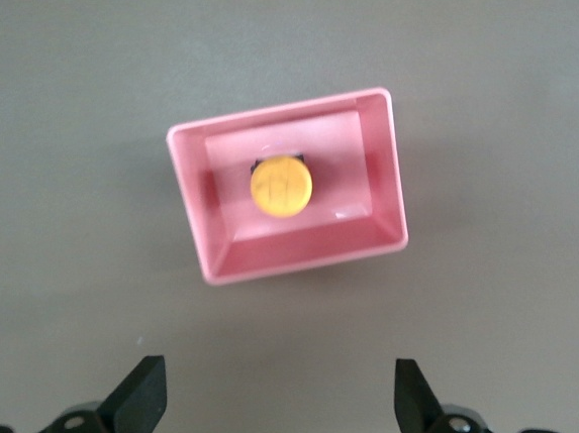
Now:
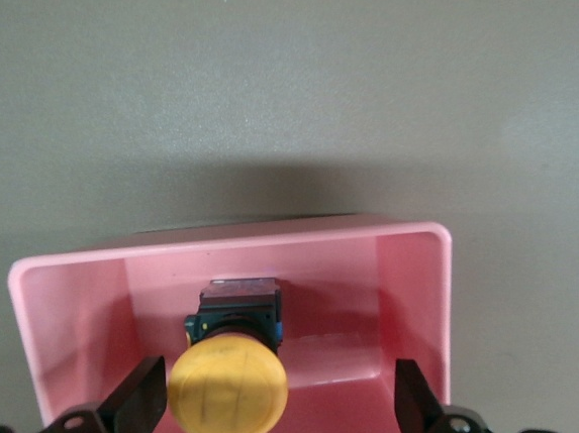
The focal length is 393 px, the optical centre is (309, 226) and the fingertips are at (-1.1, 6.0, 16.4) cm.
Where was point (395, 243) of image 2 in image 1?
[365, 106]
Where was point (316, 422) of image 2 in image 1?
[332, 236]
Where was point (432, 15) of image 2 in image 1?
out of view
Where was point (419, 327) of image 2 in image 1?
[384, 161]
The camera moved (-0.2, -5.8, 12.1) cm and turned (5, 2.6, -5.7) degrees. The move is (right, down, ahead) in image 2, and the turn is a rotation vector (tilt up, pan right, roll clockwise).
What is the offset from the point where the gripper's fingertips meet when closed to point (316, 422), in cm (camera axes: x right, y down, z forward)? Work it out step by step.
Same point in image 1: (332, 236)
Lens distortion: small
Corrected for the turn = (332, 236) rotated by (-5, -2.6, 5.7) degrees = (311, 272)
Disparity in y = 272 - 422 = -150 px
Pixels from centre = 272 - 226 = 46 px
Depth = (focal length * move down - pixels from centre * move ahead) / disparity = (393 * (-5.8) - 46 * 12.1) / (-150) = (-2279.4 - 556.6) / (-150) = -2836 / (-150) = 18.9 cm
Right of the camera = (x - centre x) * depth / focal length = (316 - 309) * 18.9 / 393 = 0.3 cm
Down from the camera = (y - centre y) * depth / focal length = (422 - 226) * 18.9 / 393 = 9.4 cm
Offset = (right, down, depth) - fingertips = (0.3, 9.4, 18.9) - (-1.1, 6.0, 16.4) = (1.4, 3.4, 2.5) cm
Between the fingers? no
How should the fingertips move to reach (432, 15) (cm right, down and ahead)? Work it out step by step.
Same point in image 1: out of view, so can't triangulate
Depth ~ 18.3 cm
Right of the camera ~ 5.8 cm
Down from the camera ~ -10.0 cm
Offset = (right, down, depth) - fingertips = (5.8, -10.0, 18.3) - (-1.1, 6.0, 16.4) = (6.9, -16.0, 1.9) cm
Between the fingers? no
